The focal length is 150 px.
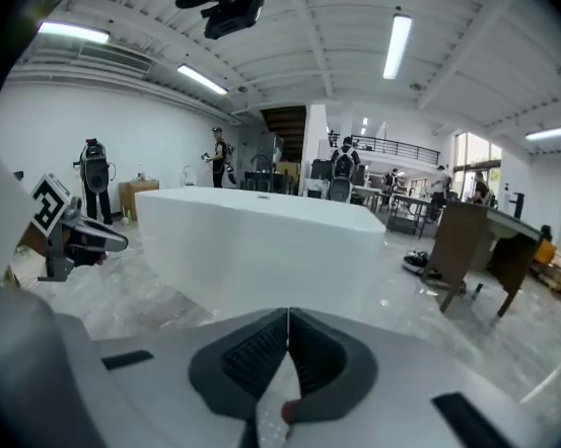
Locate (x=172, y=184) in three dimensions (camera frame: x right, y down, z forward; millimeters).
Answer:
(-2621, -964, 3309)

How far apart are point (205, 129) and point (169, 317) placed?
4556 mm

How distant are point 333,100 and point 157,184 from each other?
3.746 metres

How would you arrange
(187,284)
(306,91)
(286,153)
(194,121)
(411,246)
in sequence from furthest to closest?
(286,153), (194,121), (306,91), (411,246), (187,284)

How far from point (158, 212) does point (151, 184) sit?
2.276 m

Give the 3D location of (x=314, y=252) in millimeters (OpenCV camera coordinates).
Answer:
(87, 73, 375)

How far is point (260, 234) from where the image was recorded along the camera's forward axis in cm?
43.5

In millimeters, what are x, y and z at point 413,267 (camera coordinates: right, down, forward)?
(1229, 392, 1102)

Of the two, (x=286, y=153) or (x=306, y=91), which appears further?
(x=286, y=153)

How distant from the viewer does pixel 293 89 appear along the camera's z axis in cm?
278.3

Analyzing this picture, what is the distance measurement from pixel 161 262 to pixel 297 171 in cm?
319.6

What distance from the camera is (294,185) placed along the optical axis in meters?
3.585

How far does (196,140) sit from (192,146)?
0.208m

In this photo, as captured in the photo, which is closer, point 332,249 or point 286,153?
point 332,249

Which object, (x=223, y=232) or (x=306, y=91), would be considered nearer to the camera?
(x=223, y=232)

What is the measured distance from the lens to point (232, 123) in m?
4.060

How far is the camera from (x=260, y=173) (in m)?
3.235

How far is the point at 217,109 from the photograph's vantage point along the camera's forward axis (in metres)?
3.269

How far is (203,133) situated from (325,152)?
3.601 metres

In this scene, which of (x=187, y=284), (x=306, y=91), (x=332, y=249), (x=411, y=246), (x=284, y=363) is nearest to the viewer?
(x=332, y=249)

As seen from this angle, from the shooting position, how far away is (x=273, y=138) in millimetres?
3586

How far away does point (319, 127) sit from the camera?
12.576 ft

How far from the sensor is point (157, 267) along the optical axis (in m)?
0.877
